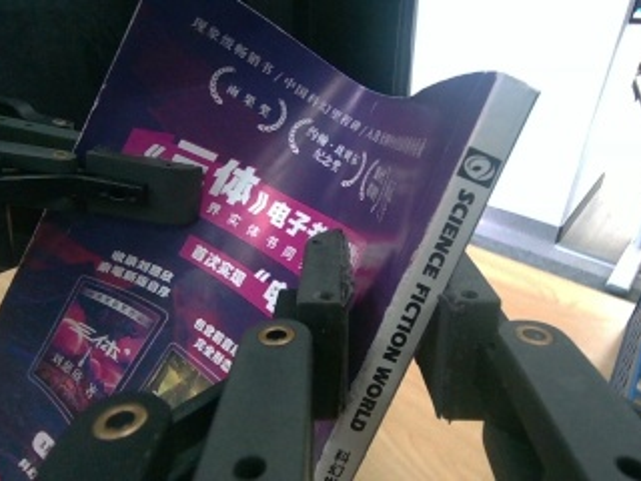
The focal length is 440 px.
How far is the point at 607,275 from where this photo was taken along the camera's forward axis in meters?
1.486

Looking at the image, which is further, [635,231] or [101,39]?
[635,231]

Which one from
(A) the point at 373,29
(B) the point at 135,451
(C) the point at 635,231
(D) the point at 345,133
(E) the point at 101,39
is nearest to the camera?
(B) the point at 135,451

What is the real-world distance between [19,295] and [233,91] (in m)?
0.117

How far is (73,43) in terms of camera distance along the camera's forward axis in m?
1.067

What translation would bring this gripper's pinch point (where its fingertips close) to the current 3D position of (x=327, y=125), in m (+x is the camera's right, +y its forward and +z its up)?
(-0.011, 0.061, 0.052)

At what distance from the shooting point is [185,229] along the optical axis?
0.177 meters

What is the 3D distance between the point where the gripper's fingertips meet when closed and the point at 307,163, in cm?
7.6

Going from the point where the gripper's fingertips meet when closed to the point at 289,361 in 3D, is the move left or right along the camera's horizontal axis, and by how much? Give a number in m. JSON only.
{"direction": "left", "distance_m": 0.019}

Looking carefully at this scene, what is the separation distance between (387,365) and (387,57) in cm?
145.9

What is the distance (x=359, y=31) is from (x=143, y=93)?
54.55 inches

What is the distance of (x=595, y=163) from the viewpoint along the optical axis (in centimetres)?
188.2

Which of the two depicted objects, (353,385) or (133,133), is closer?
(353,385)

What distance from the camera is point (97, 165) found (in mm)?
161

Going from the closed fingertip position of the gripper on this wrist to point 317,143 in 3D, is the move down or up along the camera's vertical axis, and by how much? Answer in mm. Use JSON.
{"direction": "up", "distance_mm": 45}

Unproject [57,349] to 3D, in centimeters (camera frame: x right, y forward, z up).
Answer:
(-10.2, 17.4, -4.3)

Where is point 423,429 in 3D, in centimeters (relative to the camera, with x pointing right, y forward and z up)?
(7.2, 29.8, -13.1)

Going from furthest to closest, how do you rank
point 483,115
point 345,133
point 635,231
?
1. point 635,231
2. point 345,133
3. point 483,115

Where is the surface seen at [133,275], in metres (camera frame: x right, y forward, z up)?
(-0.073, 0.174, -0.014)

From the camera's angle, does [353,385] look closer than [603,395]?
No

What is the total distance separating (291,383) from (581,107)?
182.8 cm

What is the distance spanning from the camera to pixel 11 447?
0.574ft

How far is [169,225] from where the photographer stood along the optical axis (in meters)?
0.176

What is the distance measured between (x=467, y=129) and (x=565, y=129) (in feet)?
5.944

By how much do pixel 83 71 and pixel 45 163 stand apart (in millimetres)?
1138

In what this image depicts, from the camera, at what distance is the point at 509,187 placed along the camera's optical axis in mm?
1803

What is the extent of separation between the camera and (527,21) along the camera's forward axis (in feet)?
5.047
